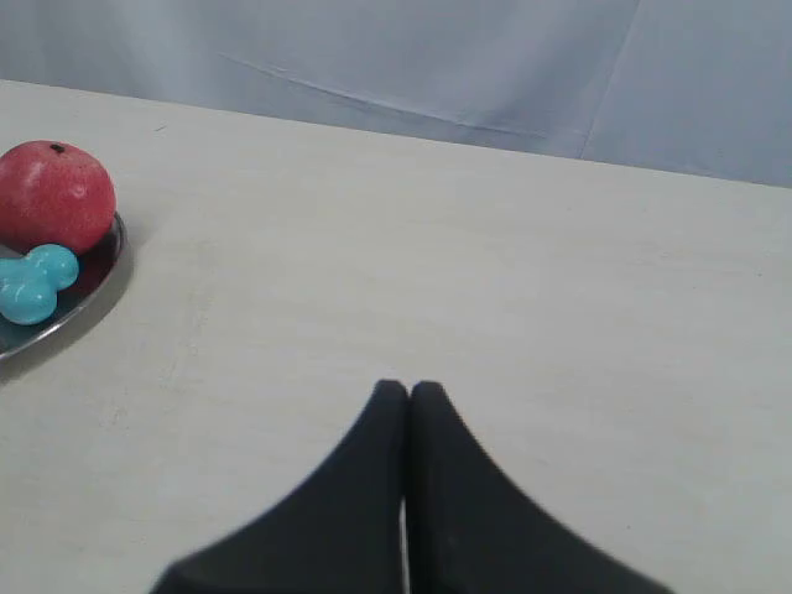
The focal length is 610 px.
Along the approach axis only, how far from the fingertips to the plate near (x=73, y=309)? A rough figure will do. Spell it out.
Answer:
Twenty-four centimetres.
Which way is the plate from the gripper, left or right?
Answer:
Left.
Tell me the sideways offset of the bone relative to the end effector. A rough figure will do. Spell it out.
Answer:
Twenty-one centimetres left.
